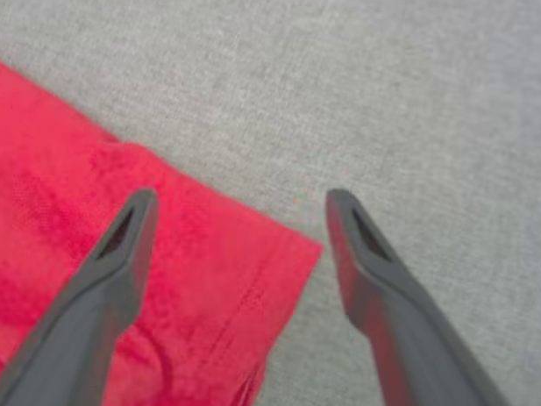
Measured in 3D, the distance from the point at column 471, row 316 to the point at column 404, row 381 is 133 mm.
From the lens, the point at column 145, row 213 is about 97 mm away.
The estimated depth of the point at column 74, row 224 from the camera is 177 mm.
